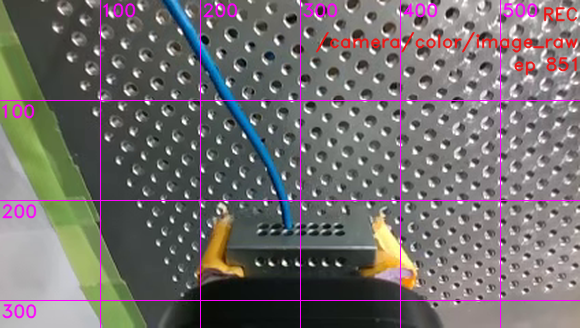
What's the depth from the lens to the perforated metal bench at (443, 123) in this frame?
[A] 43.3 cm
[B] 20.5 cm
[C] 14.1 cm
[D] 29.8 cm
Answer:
[D] 29.8 cm
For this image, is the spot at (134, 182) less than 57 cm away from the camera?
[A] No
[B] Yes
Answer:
[B] Yes
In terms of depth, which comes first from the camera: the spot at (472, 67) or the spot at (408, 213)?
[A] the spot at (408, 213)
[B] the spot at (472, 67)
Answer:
[B] the spot at (472, 67)
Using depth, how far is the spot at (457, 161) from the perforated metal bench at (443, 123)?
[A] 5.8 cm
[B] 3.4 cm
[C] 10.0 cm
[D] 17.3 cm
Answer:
[B] 3.4 cm
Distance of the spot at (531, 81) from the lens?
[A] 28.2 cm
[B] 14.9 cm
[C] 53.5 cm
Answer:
[A] 28.2 cm
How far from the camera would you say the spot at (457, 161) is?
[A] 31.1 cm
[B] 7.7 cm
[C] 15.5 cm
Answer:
[A] 31.1 cm
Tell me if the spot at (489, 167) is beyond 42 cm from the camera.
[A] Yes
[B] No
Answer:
[B] No
